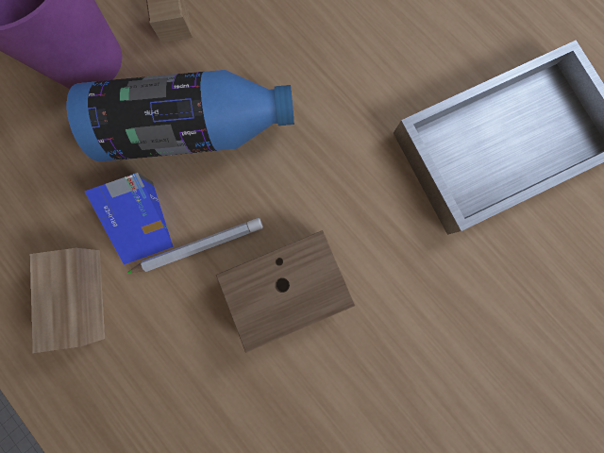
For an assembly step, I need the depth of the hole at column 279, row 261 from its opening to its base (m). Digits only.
0.006
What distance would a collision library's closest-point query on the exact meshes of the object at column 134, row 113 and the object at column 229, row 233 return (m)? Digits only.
0.059
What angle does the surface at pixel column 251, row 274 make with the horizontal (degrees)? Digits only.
0
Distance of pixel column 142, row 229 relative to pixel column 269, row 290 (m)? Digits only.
0.119
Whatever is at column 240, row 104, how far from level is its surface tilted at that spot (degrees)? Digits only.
33
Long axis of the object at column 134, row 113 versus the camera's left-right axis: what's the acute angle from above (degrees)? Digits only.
6
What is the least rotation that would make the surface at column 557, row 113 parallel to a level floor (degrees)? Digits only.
0
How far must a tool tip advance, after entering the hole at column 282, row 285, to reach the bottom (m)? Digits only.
0.014
